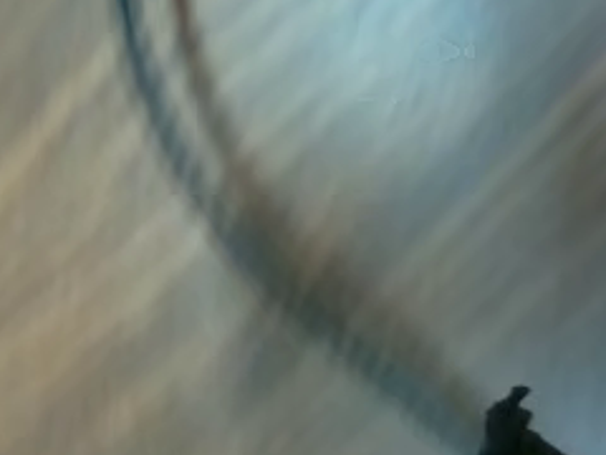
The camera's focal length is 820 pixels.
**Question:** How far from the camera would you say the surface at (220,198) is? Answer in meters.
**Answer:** About 0.195 m from the camera.

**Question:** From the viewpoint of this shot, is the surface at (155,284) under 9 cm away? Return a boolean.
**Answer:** False

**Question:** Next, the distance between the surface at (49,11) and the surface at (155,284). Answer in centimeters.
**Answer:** It comes to 7.3 cm.

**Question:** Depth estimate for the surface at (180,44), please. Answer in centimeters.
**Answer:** About 18.9 cm from the camera.

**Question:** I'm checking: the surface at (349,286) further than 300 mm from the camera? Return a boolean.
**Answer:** False

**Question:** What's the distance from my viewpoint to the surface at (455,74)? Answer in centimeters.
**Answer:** Depth: 17.8 cm.

